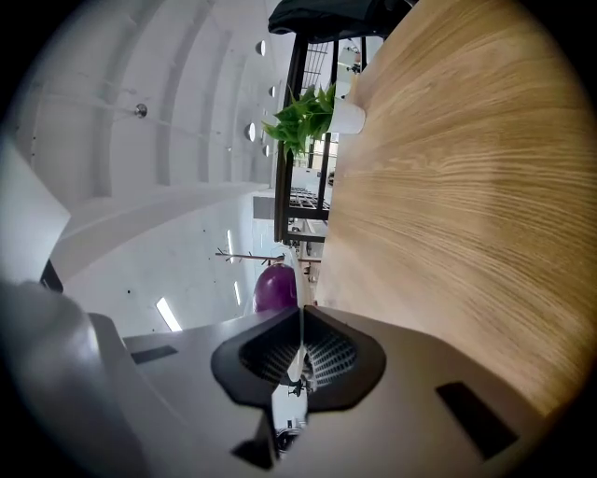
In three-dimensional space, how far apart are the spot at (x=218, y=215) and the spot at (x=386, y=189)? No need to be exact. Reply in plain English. It's about 5.5 m.
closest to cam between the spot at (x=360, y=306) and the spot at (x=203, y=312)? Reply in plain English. The spot at (x=360, y=306) is in front.
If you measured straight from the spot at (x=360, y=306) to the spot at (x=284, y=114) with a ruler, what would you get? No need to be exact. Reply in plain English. Looks like 0.5 m.
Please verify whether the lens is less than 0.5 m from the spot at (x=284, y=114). yes
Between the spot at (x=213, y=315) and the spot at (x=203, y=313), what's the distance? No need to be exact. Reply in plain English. ~0.7 m
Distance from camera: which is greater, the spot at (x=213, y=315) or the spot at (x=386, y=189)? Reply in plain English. The farther one is the spot at (x=213, y=315).
